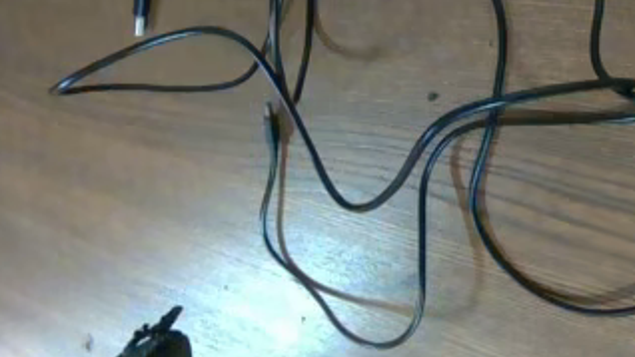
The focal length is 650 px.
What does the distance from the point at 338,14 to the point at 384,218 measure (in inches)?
4.28

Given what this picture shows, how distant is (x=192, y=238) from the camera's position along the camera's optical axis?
453mm

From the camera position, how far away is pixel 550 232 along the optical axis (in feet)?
0.919

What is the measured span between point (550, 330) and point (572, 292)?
0.023m

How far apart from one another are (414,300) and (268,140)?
0.407 ft

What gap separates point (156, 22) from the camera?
0.434m

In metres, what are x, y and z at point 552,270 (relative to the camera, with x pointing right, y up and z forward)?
(0.106, -0.042, 0.283)

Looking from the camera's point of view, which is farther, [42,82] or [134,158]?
[42,82]

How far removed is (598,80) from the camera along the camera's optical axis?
0.251 metres

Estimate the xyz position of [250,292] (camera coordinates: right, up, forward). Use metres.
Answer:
(-0.039, -0.070, 0.425)

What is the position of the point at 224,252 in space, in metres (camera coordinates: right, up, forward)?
(-0.056, -0.046, 0.435)

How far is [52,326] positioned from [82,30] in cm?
26.3

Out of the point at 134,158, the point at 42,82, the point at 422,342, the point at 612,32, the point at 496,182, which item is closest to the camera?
the point at 612,32

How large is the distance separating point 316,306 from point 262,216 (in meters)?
0.062

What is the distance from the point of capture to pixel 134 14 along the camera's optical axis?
0.438 metres

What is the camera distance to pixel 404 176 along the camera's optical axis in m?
0.327

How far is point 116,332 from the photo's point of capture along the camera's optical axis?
540 millimetres

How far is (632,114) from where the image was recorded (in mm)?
245

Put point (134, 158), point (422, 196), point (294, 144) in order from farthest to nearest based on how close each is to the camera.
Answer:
point (134, 158) → point (294, 144) → point (422, 196)

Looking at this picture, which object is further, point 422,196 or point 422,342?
point 422,342

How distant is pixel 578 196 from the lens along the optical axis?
10.54 inches

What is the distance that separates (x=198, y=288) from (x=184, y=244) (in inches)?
1.21

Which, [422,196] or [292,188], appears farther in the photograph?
[292,188]
